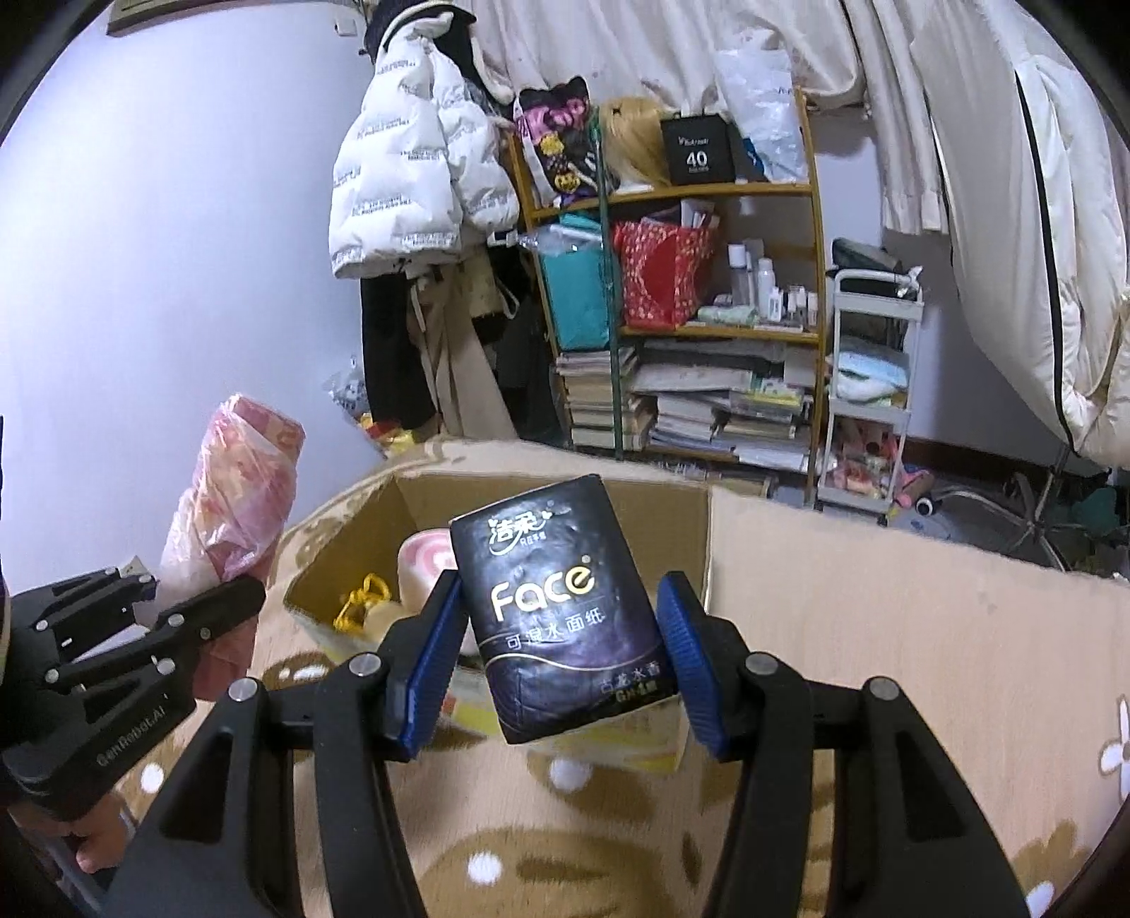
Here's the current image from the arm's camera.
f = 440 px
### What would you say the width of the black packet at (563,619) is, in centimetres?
Approximately 5 centimetres

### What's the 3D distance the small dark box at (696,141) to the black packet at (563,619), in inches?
Approximately 38 inches

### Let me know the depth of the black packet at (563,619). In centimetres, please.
Approximately 10 centimetres

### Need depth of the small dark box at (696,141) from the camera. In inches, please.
Approximately 27 inches

